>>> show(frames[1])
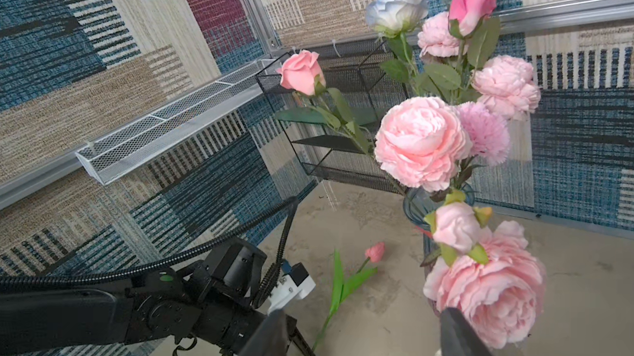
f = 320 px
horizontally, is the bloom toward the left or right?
Right
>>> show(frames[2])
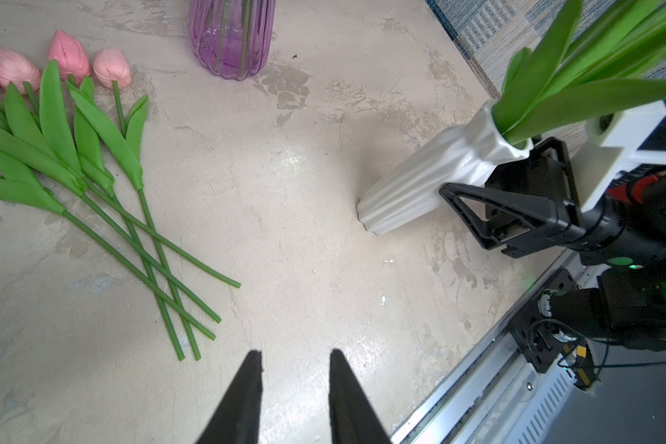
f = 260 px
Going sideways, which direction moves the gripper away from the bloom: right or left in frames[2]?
Right
